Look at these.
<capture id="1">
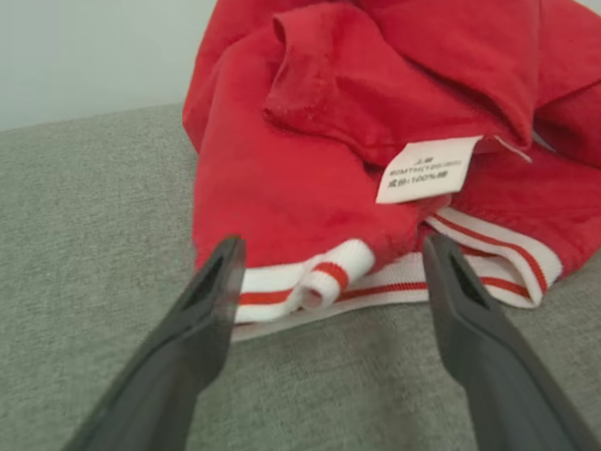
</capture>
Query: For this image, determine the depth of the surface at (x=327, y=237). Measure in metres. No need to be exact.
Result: 0.11
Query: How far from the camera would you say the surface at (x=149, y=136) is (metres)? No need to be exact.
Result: 0.22
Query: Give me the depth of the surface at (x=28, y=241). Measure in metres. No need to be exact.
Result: 0.16
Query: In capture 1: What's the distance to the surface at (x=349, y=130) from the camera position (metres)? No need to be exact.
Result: 0.12
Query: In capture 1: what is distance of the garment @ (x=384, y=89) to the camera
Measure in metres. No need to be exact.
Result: 0.12
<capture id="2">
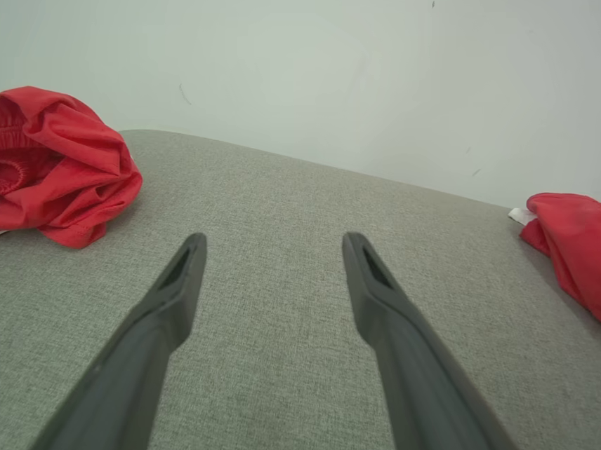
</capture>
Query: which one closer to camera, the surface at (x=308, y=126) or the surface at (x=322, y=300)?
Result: surface at (x=322, y=300)
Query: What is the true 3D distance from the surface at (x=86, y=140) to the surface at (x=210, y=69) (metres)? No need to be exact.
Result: 0.40
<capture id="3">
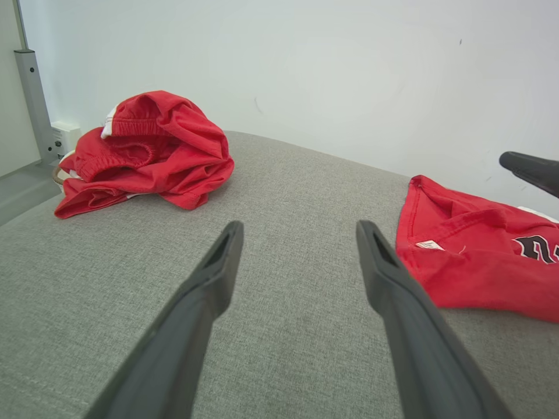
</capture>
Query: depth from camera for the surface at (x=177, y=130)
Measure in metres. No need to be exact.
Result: 0.28
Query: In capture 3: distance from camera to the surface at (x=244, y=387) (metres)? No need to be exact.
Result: 0.18
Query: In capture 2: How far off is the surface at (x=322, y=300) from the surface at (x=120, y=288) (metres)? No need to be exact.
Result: 0.14
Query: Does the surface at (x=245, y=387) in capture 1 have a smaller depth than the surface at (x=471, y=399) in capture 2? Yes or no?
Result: no
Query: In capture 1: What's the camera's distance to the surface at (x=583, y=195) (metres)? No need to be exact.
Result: 0.16
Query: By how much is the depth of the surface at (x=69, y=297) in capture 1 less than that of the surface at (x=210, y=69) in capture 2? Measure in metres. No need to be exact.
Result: 0.44
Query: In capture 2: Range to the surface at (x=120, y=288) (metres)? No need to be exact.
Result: 0.22
